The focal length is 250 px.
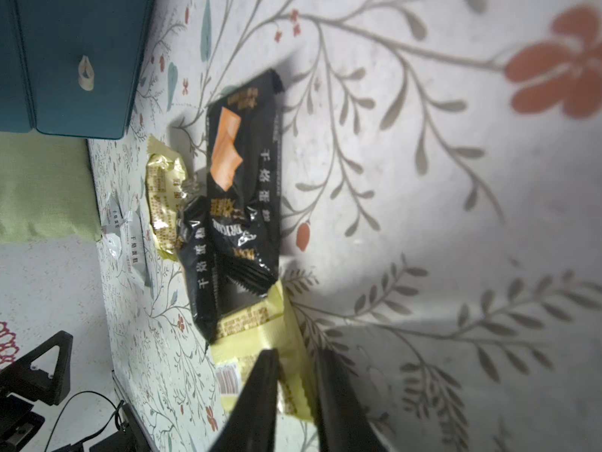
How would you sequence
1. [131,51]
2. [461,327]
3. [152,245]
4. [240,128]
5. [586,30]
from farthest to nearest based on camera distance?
[152,245]
[131,51]
[240,128]
[461,327]
[586,30]

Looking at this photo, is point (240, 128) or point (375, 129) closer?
point (375, 129)

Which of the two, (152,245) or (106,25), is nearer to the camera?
(106,25)

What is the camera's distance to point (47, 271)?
2.102ft

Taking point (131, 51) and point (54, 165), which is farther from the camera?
point (54, 165)

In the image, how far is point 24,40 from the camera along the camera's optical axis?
7.01 inches

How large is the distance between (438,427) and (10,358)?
2.979 ft

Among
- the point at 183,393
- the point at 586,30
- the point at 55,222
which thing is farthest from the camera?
the point at 55,222

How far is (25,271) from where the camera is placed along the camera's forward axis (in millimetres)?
615

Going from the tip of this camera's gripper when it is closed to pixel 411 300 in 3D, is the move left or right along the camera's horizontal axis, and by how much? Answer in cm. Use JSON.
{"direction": "right", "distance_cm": 3.4}

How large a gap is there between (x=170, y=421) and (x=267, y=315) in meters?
0.288

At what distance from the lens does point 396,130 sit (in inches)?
2.86

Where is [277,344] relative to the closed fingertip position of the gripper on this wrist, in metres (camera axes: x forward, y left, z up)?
(0.005, 0.008, 0.005)

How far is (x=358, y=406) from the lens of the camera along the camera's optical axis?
69mm

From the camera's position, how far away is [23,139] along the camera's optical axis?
47.5 centimetres

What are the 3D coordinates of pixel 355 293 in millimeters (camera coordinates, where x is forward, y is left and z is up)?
(89, -19, -22)

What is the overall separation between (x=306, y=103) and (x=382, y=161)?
0.037 m

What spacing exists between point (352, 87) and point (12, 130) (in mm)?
333

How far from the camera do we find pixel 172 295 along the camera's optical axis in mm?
235

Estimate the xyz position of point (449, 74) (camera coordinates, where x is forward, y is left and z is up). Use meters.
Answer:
(0.062, -0.036, 0.035)

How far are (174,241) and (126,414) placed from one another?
527 mm

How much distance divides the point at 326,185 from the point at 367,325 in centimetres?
4.8

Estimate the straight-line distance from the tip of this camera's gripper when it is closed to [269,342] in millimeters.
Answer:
14

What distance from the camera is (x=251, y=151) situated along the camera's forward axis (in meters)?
0.098

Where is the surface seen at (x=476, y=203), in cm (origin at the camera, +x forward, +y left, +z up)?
(6.2, -4.3, 0.5)

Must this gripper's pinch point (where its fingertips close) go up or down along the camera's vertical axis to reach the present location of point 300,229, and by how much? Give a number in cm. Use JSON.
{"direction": "up", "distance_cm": 4.8}

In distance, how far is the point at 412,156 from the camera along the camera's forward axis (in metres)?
0.071
